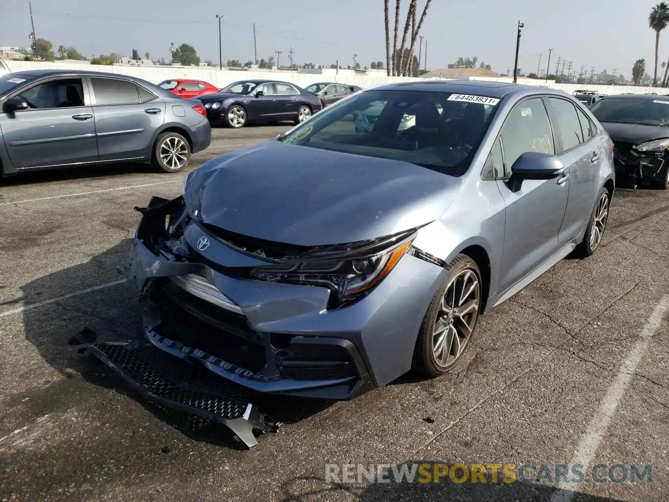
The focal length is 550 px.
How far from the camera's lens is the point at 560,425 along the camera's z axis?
2.97 meters

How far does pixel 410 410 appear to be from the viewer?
3025 mm

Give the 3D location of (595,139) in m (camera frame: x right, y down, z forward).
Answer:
(2.51, -1.07, 5.28)

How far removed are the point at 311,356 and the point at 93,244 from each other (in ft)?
11.8

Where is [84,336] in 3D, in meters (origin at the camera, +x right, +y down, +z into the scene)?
(-1.60, 0.55, 3.52)

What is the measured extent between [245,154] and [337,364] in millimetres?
1796

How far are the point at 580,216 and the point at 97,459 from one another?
4307 mm

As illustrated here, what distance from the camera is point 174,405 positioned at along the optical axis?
266 centimetres

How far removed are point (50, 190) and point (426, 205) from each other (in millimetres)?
6485

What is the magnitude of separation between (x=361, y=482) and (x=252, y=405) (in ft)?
2.09

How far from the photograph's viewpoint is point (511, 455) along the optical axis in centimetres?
271

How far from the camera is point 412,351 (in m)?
2.92

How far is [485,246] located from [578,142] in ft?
7.22

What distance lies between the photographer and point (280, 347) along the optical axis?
2.67 meters

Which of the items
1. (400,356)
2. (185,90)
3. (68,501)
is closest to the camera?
(68,501)

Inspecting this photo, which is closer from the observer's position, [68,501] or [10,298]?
[68,501]

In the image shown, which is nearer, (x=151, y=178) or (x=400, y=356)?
(x=400, y=356)

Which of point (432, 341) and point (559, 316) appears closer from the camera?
point (432, 341)

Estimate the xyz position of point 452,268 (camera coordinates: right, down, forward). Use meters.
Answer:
(0.65, 0.10, 3.04)

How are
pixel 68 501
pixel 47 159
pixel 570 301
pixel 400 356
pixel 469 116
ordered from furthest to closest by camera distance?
pixel 47 159
pixel 570 301
pixel 469 116
pixel 400 356
pixel 68 501

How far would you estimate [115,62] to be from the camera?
251ft

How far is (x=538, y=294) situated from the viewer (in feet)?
15.6

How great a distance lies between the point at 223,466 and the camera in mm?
2521
